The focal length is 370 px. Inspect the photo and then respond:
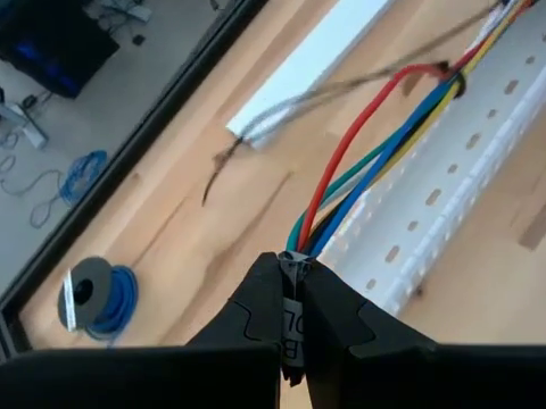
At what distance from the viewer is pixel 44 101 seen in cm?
234.5

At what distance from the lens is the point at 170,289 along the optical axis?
1.085 feet

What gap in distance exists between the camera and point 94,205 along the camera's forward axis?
1.362 feet

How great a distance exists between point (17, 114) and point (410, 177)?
2.693m

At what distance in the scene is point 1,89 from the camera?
2502 millimetres

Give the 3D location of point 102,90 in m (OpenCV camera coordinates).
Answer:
(-0.985, -0.661, 2.080)

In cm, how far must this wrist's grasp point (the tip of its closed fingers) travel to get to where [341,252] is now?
17.2

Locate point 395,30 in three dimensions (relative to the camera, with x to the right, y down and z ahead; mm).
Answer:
(113, -162, 347)

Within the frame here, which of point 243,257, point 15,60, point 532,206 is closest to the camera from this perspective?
point 532,206

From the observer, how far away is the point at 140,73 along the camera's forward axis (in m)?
1.986

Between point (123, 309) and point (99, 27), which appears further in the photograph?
point (99, 27)

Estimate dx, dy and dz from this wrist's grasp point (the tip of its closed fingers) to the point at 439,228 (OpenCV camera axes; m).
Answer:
(0.109, -0.003, 0.147)

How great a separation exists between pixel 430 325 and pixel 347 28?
0.927 ft

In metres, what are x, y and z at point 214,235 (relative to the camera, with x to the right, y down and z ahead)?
(-0.054, 0.029, 0.336)

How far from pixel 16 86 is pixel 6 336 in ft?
9.394

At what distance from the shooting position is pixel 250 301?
0.073 m

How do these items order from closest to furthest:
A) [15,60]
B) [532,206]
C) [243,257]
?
[532,206] < [243,257] < [15,60]

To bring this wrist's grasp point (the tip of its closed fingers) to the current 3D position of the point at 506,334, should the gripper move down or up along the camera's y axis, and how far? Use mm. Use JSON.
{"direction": "down", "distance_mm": 56}

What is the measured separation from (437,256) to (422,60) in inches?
6.82

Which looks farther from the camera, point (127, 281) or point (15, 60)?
point (15, 60)

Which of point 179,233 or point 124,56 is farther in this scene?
point 124,56

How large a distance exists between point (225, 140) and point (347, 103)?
12.7cm

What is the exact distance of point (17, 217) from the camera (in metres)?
1.923

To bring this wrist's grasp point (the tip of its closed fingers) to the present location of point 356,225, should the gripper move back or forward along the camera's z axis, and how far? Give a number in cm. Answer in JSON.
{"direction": "forward", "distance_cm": 17.0}

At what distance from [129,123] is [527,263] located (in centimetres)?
189.9

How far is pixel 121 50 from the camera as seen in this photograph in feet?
7.128

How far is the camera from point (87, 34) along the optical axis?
2.059 m
